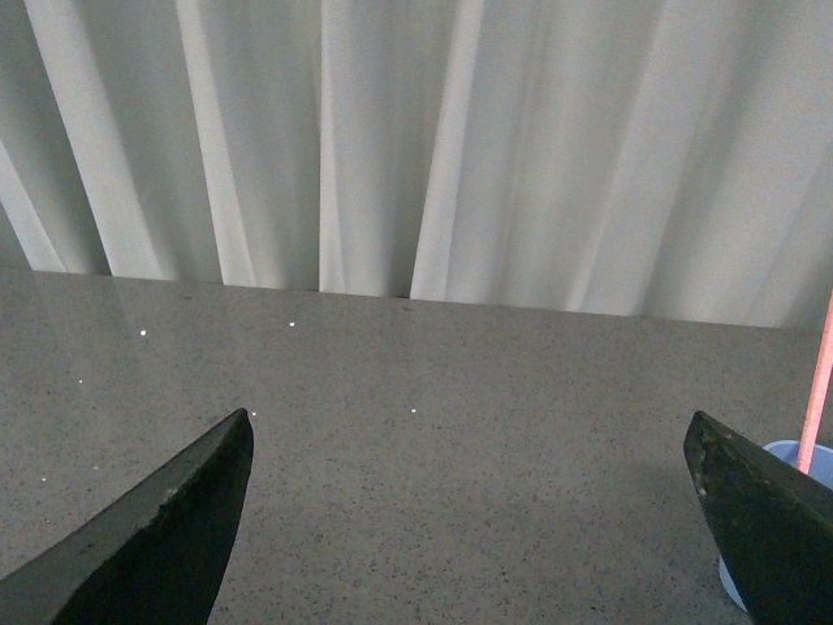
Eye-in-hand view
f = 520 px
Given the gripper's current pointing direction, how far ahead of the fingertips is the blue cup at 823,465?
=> 6.2 in
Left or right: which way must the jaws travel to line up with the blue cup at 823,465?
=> Right
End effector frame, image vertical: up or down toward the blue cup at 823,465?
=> Down
